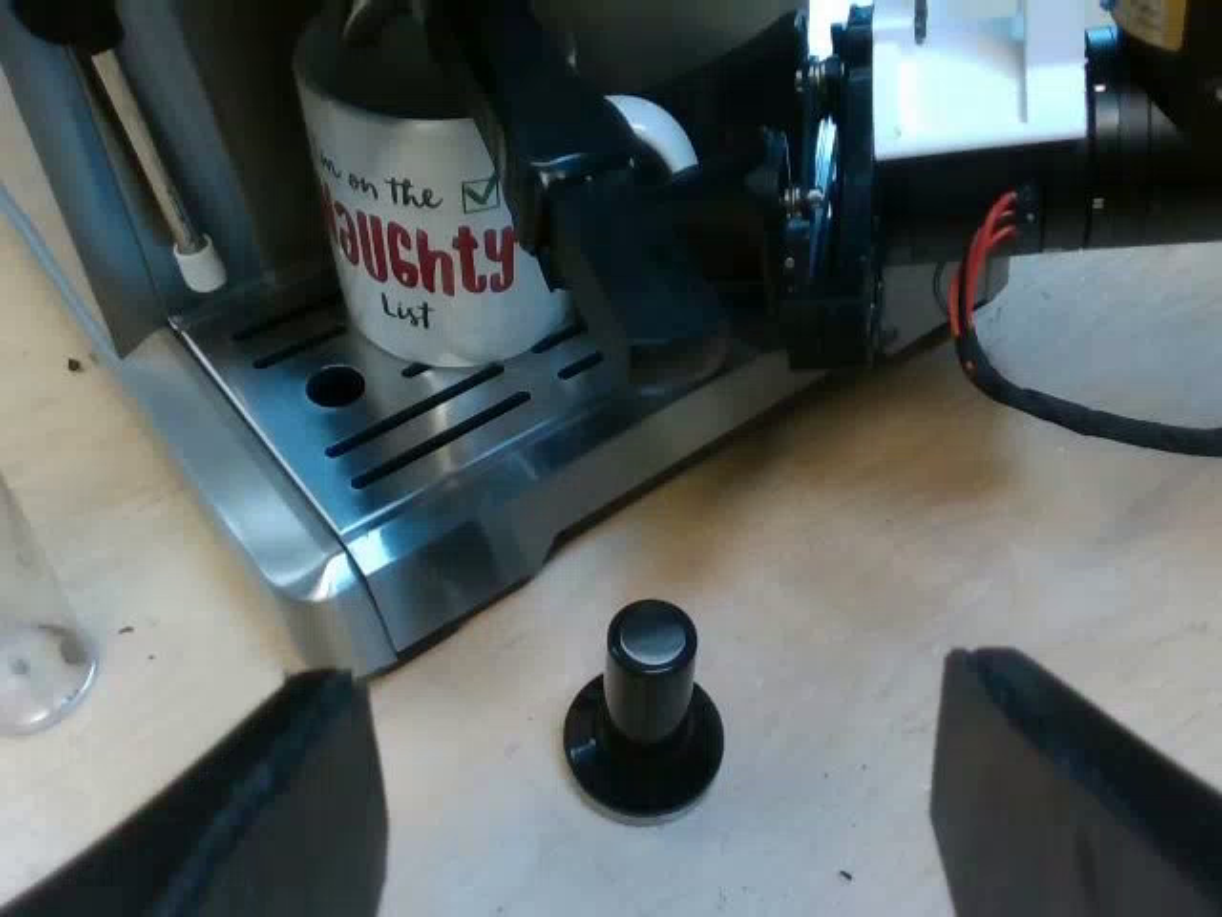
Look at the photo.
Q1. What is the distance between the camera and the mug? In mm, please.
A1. 336

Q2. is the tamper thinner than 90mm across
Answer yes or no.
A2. yes

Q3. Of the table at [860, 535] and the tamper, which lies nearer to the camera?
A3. tamper

